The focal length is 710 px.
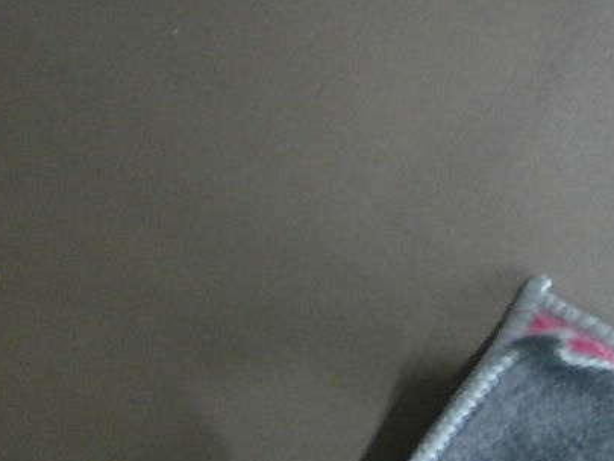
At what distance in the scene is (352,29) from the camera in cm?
18.4

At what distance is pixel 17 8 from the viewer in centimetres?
17.3

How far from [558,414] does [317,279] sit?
0.07 metres

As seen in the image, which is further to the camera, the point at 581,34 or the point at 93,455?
the point at 581,34

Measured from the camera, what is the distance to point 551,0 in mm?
192

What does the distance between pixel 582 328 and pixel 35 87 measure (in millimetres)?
152

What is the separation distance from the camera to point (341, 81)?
0.600ft

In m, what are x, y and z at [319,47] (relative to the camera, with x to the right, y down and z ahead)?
(0.003, -0.047, 0.182)

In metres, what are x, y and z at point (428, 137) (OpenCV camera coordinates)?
(0.032, -0.025, 0.185)

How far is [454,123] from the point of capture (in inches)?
7.35

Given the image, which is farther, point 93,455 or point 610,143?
point 610,143

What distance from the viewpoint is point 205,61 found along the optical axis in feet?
0.59

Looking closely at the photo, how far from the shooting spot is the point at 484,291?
0.610 ft

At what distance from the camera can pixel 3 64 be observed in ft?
0.56

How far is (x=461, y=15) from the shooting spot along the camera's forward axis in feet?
0.62

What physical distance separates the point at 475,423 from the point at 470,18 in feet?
0.35

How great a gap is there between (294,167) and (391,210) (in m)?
0.03

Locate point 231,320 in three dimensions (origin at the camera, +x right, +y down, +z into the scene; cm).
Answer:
(-1.9, 2.2, 17.7)

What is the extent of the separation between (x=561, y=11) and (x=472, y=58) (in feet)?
0.10

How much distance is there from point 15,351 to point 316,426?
73mm
